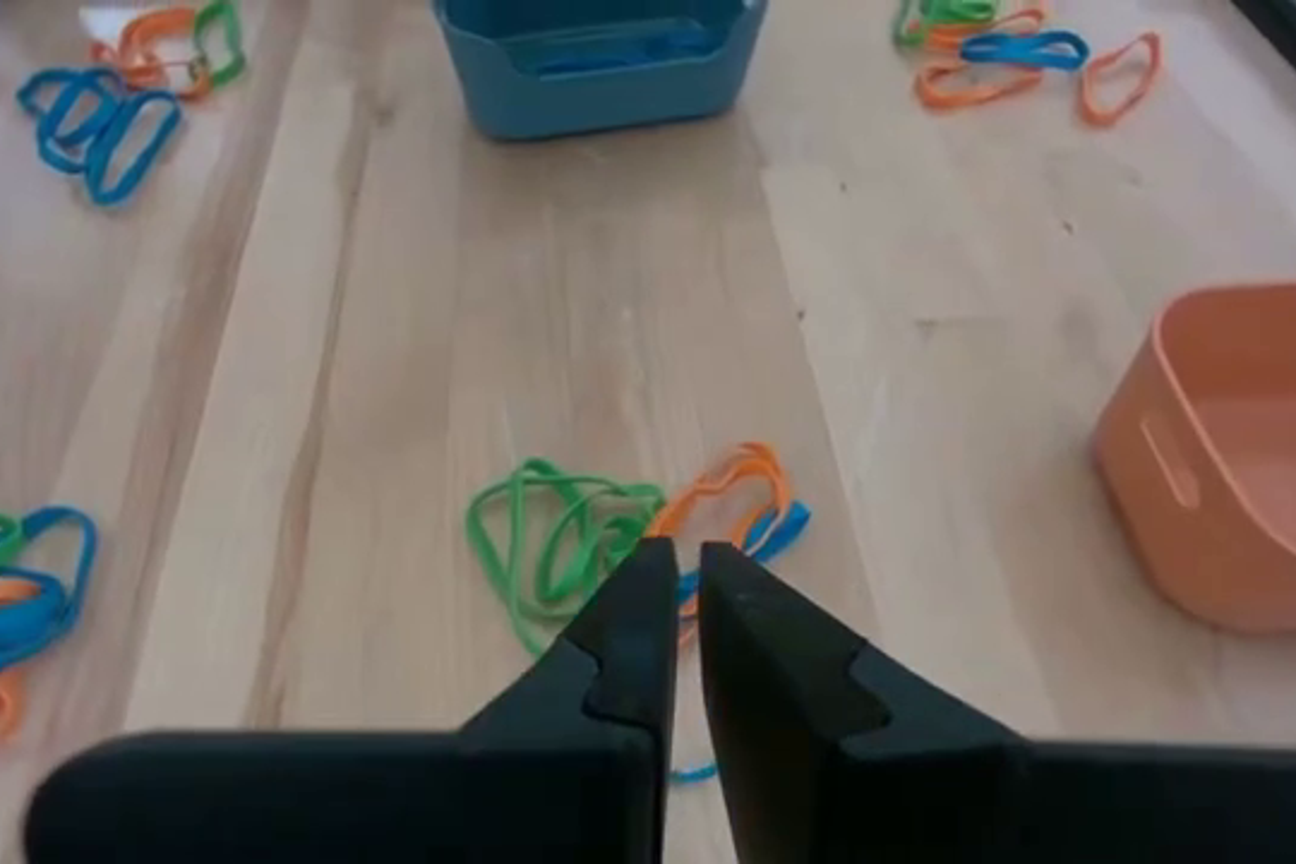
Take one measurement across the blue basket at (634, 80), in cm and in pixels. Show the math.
True size ~ 13.3 cm
Edge pixels: (457, 69), (745, 69)
Size in the image = 745 - 457 = 288 px
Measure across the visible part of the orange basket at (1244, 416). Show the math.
True size ~ 10.7 cm
Edge pixels: (1239, 289), (1239, 629)
Size in the image = 629 - 289 = 340 px
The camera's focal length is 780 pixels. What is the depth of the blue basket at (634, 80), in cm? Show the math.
Depth = focal length * true size / size in the image = 780 * 13.3 / 288 = 36.0 cm
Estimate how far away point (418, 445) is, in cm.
28.4
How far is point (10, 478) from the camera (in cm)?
27.6
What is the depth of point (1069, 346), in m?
0.309
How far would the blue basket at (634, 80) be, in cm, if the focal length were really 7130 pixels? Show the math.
Depth = focal length * true size / size in the image = 7130 * 13.3 / 288 = 329.3 cm
